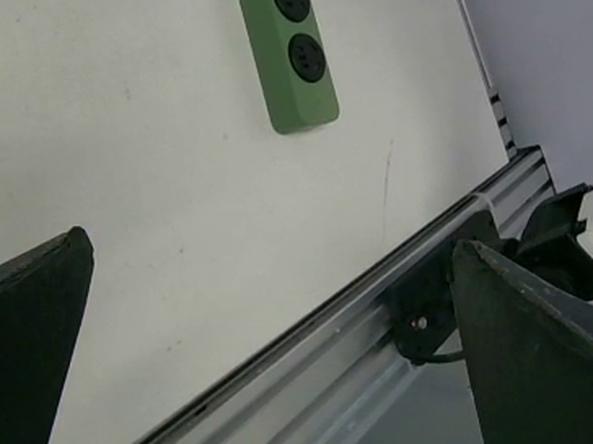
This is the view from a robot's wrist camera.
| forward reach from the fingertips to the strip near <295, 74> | 257 mm |
